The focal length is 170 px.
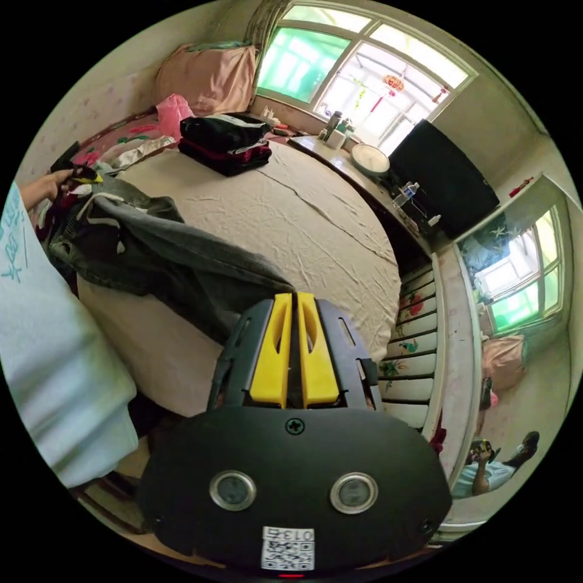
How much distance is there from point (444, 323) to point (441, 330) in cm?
3.6

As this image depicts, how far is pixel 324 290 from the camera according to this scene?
0.475m

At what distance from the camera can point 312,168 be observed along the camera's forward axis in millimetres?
739

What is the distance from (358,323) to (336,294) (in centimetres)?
11.1

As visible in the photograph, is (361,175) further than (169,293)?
Yes

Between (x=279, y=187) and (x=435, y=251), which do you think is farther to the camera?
(x=435, y=251)

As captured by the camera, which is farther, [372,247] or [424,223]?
[424,223]

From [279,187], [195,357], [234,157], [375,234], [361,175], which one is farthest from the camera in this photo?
[361,175]

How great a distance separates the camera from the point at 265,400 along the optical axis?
2.30 inches

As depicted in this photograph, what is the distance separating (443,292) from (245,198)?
43.44 inches

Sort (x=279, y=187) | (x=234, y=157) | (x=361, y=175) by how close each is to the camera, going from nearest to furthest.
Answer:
1. (x=234, y=157)
2. (x=279, y=187)
3. (x=361, y=175)

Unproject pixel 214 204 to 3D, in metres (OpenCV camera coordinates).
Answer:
(-0.232, -0.273, 0.434)

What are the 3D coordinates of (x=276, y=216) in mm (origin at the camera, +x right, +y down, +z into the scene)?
(-53, -256, 507)

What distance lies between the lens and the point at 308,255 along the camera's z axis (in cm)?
49.8

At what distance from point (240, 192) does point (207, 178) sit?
0.442 feet

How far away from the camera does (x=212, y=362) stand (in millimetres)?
299

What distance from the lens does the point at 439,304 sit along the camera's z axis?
71.9 cm

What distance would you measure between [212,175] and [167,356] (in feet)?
1.904

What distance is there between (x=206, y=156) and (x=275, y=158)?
345 mm

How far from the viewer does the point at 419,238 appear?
0.953 meters

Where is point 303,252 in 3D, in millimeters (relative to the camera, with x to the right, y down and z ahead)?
(32, -132, 495)

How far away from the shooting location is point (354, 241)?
2.059 ft

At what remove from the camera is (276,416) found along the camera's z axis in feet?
0.155
